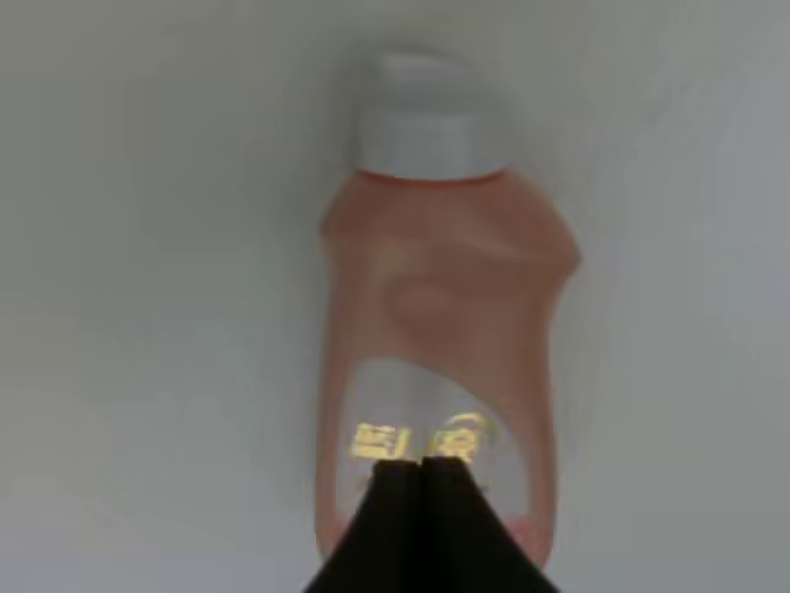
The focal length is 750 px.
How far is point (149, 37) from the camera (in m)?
0.140
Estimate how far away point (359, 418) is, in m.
0.170
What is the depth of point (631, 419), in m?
0.178
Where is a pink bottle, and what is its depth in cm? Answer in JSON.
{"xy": [453, 258], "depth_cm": 15.6}
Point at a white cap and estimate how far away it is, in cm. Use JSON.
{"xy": [432, 129], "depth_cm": 15.0}
